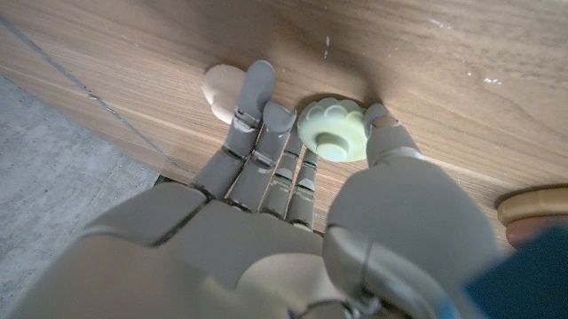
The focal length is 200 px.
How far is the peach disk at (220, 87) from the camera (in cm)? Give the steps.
Physical size ≈ 3.5 cm
Opposite edges: (212, 112), (228, 65)
Size in pixels = √((228 - 212)² + (112 - 65)²) = 50 px
Depth = focal length × physical size / size in pixels = 200 × 3.5 / 50 = 14.0 cm
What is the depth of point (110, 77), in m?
0.222
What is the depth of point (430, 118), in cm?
12.9
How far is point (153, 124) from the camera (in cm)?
30.7
